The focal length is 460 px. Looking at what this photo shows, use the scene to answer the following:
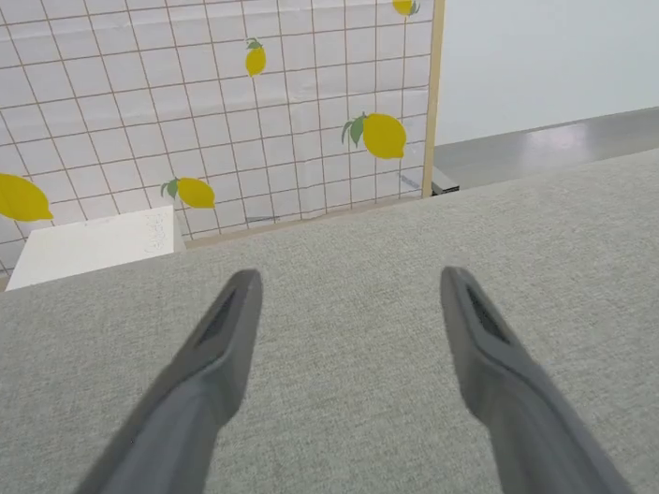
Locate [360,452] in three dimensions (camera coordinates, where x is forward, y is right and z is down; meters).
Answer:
(0.152, 0.011, 0.069)

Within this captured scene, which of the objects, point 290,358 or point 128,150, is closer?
point 290,358

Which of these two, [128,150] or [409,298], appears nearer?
[409,298]

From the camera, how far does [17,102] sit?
0.611 meters

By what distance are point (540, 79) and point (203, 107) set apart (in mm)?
793

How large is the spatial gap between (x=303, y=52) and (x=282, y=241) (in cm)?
50.3

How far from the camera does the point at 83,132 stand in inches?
25.85

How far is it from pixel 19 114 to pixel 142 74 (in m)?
0.175

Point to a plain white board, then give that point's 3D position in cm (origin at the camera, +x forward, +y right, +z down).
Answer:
(608, 14), at (101.0, 63.4, -53.0)

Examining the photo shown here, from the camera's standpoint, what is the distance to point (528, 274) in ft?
0.743

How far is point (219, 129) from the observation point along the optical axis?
28.09 inches

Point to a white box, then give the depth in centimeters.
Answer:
(98,245), 68.0 centimeters

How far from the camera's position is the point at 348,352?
19.0cm

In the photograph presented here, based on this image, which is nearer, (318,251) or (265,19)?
(318,251)

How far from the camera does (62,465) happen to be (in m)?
0.155

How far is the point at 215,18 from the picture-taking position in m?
0.628

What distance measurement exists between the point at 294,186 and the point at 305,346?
0.633 meters

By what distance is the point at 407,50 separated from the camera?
73.3 cm

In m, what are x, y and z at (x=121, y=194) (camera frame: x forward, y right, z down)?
(0.722, -0.329, -0.084)
